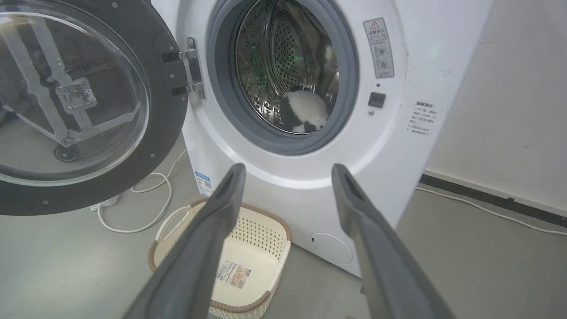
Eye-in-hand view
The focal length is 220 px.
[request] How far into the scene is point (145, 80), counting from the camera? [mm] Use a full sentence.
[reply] Looking through the camera, point (145, 80) is about 427 mm away.
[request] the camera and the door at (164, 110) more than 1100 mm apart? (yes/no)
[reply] No
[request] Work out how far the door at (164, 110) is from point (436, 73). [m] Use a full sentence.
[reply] Measured in 3D, the distance from the door at (164, 110) to point (436, 73) is 0.506 m.
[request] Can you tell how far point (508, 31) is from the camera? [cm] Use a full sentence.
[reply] The estimated depth of point (508, 31) from the camera is 55.4 cm.
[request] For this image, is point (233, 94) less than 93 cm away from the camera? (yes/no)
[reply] Yes
